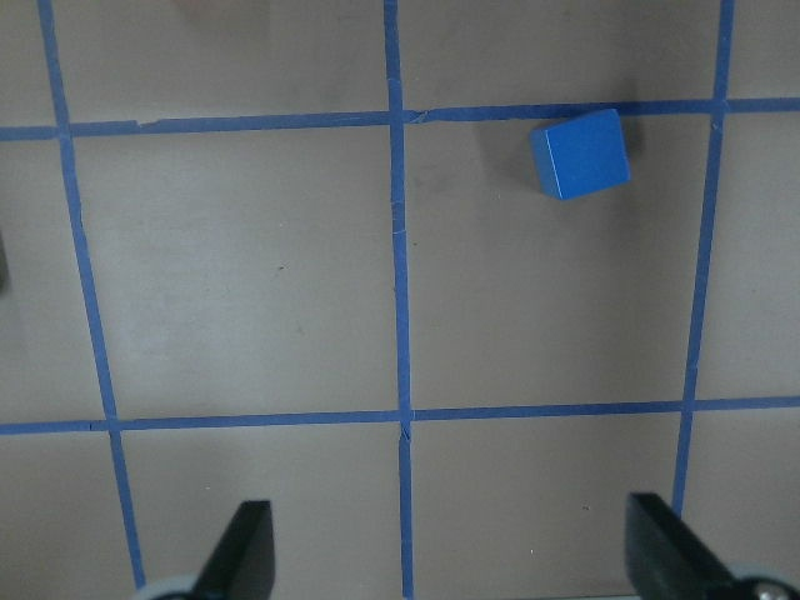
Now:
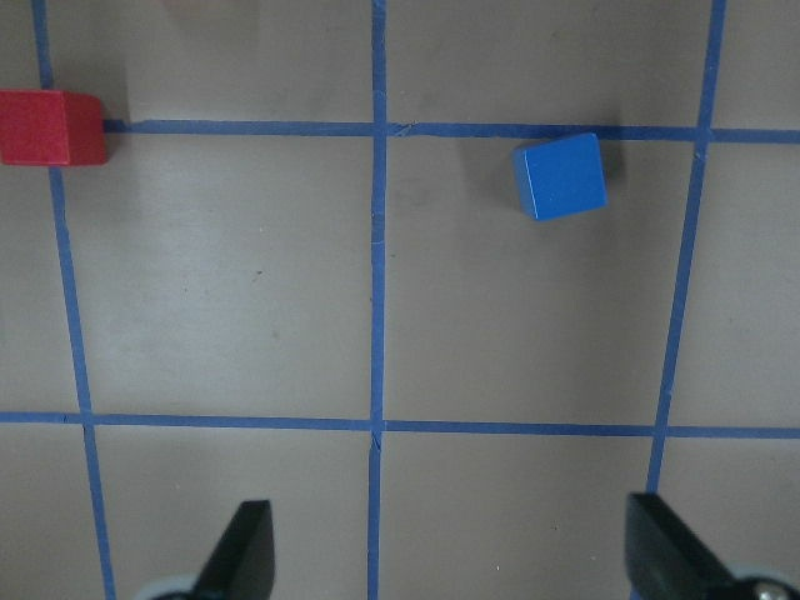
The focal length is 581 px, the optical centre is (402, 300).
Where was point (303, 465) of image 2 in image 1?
[332, 460]
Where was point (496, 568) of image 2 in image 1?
[530, 551]
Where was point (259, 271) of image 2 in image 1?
[280, 267]
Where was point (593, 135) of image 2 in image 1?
[613, 111]
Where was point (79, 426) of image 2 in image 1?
[105, 433]
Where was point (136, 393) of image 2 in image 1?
[162, 396]
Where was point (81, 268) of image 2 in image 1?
[101, 273]
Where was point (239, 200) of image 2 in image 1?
[257, 196]
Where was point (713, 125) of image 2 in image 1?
[728, 96]
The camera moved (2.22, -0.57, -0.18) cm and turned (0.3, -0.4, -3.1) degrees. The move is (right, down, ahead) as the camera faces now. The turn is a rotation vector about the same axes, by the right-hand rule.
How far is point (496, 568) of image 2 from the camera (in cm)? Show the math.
Same point in image 1: (530, 551)
Lens distortion: small
With the camera's turn undone = (530, 551) rotated by (-0.3, 0.4, 3.1) degrees = (521, 562)
Shift in x = 521 - 496 = 25 px
Pixels from centre = 521 - 402 = 119 px
Depth = (focal length * move right - pixels from centre * move ahead) / shift = (581 * 2.22 - 119 * (-0.18)) / 25 = (1289.82 - (-21.42)) / 25 = 1311.24 / 25 = 52.4 cm
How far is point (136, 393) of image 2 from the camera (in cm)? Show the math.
Same point in image 1: (162, 396)
Lens distortion: small
With the camera's turn undone = (162, 396) rotated by (-0.3, 0.4, 3.1) degrees = (162, 386)
Shift in x = 162 - 136 = 26 px
Pixels from centre = 162 - 402 = -240 px
Depth = (focal length * move right - pixels from centre * move ahead) / shift = (581 * 2.22 - (-240) * (-0.18)) / 26 = (1289.82 - 43.2) / 26 = 1246.62 / 26 = 47.9 cm
